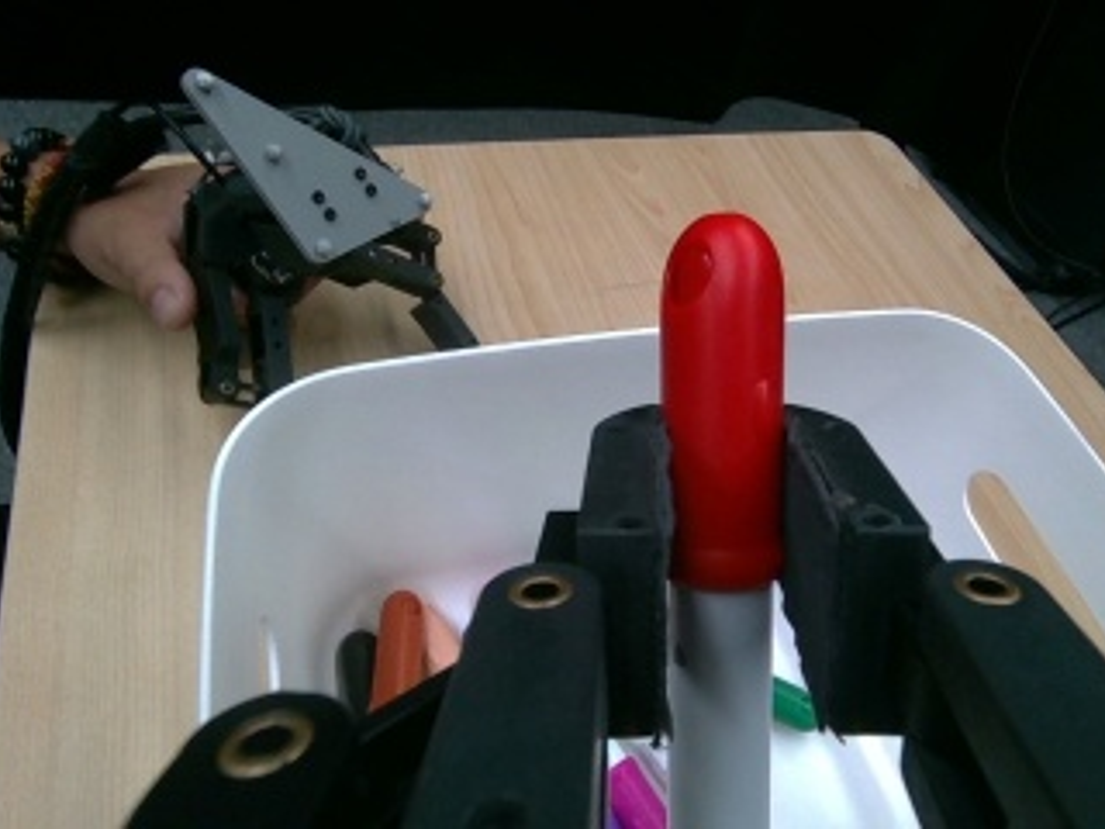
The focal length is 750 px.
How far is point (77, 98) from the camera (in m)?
1.183
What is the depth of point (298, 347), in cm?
38.6
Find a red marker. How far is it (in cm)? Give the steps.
Position in the image: (723, 305)
Edges: (721, 215), (721, 588)
Size in the image = 588 - 215 = 373 px
Real size ≈ 4.7 cm
Distance = focal length · real size / size in the image = 750 · 4.7 / 373 = 9.5 cm
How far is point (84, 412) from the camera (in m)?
0.339
